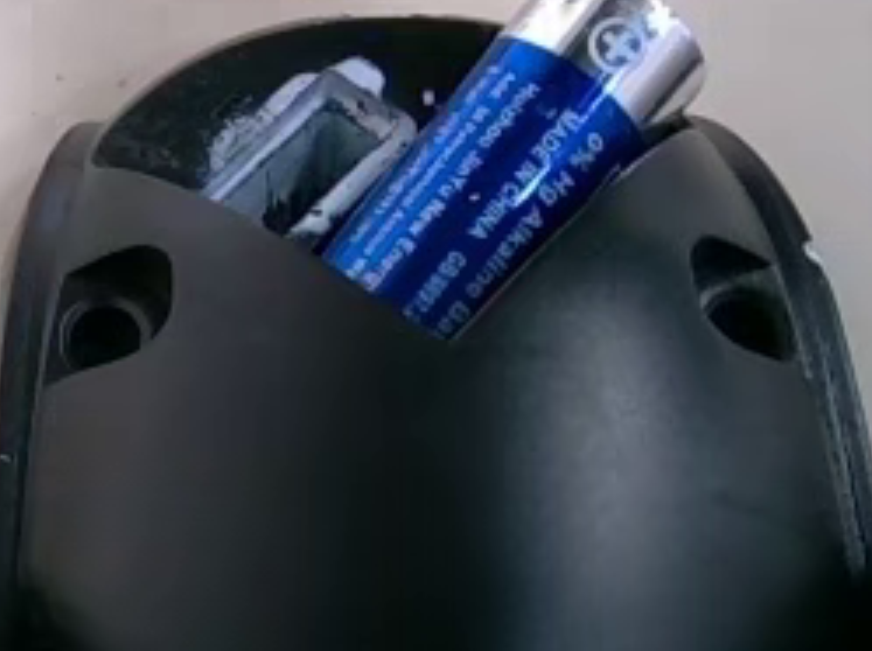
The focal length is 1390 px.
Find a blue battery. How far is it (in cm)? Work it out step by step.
Position in the image: (520, 152)
Edge pixels: (452, 93), (575, 208)
Span in pixels = sqrt((575 - 452)^2 + (208 - 93)^2) = 168 px
Physical span: about 1.1 cm
Distance = focal length * physical span / span in pixels = 1390 * 1.1 / 168 = 9.1 cm
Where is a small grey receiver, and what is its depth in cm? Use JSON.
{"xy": [309, 152], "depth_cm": 9.8}
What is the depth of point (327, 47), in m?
0.10
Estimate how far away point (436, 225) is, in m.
0.09
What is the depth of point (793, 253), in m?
0.10
